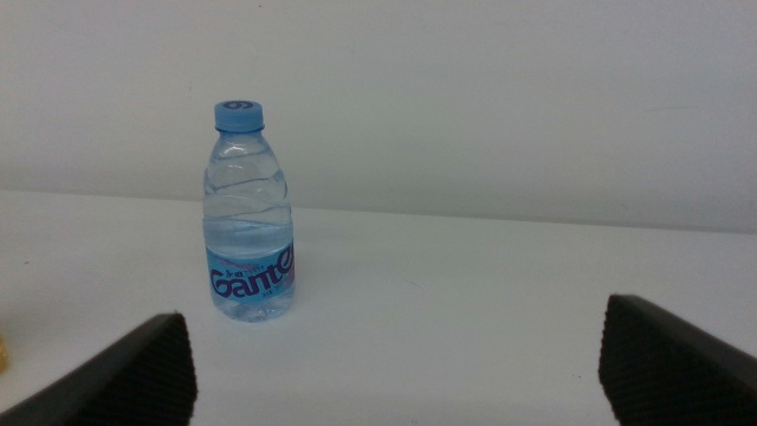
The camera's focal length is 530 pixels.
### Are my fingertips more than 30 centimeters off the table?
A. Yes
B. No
B.

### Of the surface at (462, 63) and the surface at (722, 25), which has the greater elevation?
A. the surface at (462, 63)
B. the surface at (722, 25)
B.

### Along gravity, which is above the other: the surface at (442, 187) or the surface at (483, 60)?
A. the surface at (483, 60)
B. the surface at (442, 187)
A.

